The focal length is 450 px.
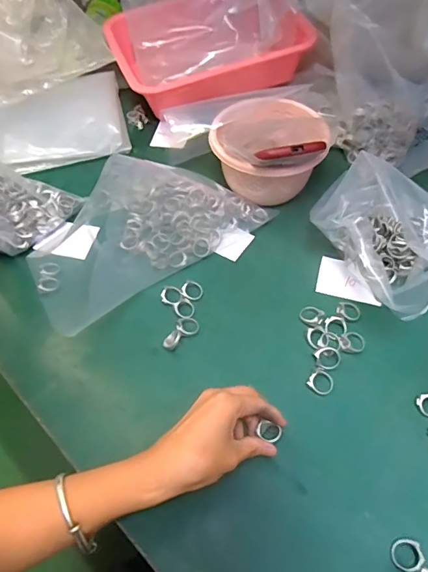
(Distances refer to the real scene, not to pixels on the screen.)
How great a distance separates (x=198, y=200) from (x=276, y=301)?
0.567ft

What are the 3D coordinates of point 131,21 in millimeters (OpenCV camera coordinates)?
(-139, -442, 754)

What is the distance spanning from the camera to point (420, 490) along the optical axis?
1.328 feet

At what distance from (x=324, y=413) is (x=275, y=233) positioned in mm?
242

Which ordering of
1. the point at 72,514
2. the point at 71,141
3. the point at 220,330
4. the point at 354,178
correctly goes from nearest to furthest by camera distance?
1. the point at 72,514
2. the point at 354,178
3. the point at 220,330
4. the point at 71,141

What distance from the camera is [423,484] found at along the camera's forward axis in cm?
40.8

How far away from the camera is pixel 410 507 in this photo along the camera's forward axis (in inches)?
15.61

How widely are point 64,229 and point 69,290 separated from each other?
0.093m

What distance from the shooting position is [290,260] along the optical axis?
1.846 feet

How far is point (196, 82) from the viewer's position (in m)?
0.687

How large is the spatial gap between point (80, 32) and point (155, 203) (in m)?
0.352

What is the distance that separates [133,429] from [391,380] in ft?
0.881

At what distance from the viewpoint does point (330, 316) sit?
1.645ft

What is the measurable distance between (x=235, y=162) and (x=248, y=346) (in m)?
0.222

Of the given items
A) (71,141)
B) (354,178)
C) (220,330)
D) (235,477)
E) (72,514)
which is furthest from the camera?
(71,141)

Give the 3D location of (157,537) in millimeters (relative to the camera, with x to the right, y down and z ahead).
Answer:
(-48, 215, 384)

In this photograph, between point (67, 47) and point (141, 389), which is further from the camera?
point (67, 47)

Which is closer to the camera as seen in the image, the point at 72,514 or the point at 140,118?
the point at 72,514

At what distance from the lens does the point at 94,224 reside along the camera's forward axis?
0.588 metres

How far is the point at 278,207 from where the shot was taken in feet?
2.001

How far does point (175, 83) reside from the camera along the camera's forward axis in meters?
0.680

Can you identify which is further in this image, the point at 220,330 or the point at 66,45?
the point at 66,45

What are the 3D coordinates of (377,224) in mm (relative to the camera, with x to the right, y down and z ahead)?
(207, -78, 570)
